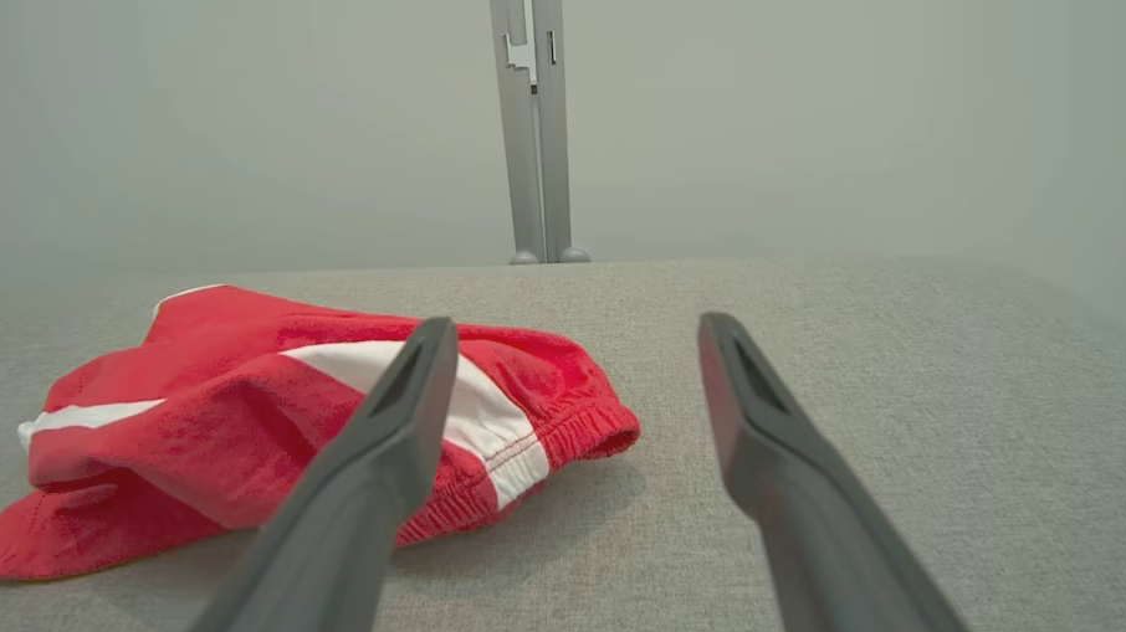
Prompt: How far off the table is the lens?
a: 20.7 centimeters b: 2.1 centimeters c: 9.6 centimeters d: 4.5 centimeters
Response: a: 20.7 centimeters

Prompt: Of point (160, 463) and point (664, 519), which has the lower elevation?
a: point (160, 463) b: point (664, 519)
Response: b: point (664, 519)

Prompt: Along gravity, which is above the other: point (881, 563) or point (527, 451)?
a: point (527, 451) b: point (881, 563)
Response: b: point (881, 563)

